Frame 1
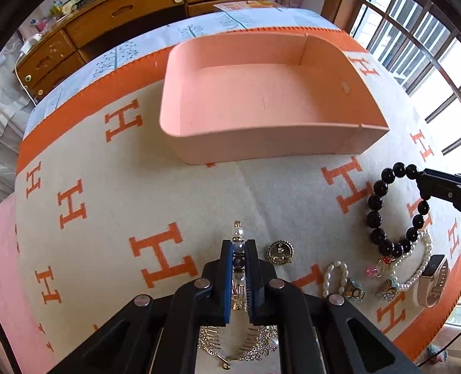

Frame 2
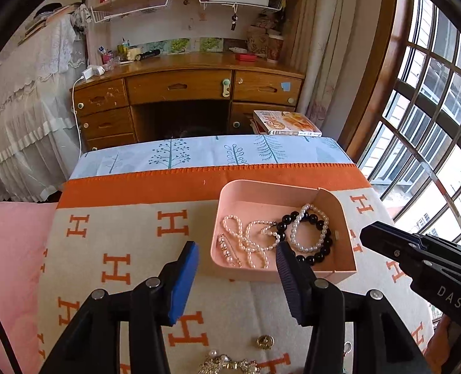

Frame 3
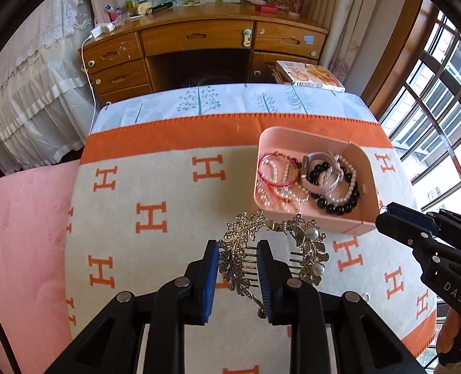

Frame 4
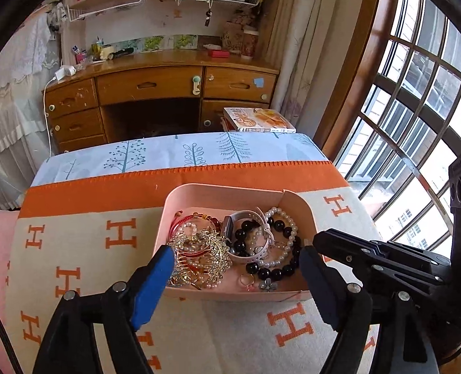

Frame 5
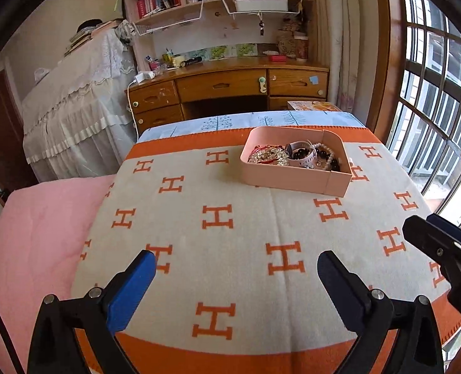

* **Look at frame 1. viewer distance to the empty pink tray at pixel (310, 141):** 136 mm
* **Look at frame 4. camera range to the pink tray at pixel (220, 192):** 242 mm
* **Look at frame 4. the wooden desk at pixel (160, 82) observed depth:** 711 mm
